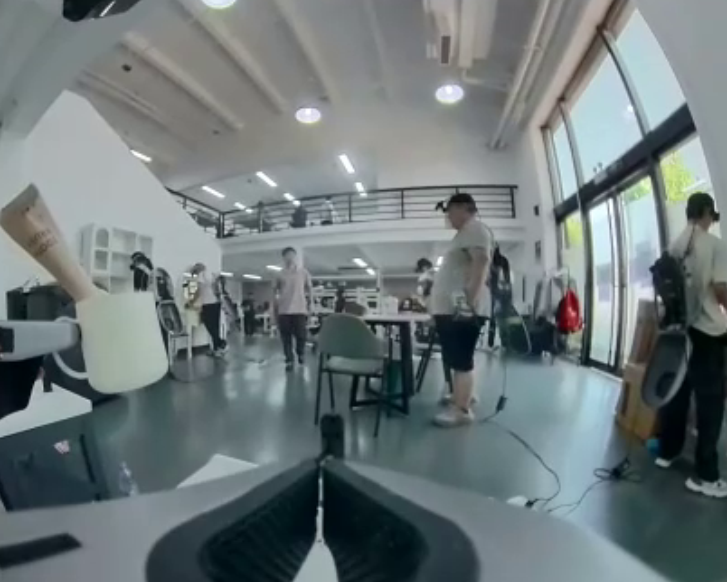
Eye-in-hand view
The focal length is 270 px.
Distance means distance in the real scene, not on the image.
How long would a straight line from the spot at x=281, y=89 to the spot at x=346, y=264 be? Round it. Reply in plain English.
Estimated: 5.1 meters.

How long would a straight line from the spot at x=257, y=230 to the spot at x=114, y=459 be? Round it. Reply in plain English.
Estimated: 7.1 meters.

How long would a straight line from the spot at x=420, y=206 to the spot at x=178, y=212 be? Round it. Reply in plain English.
Estimated: 5.2 meters.

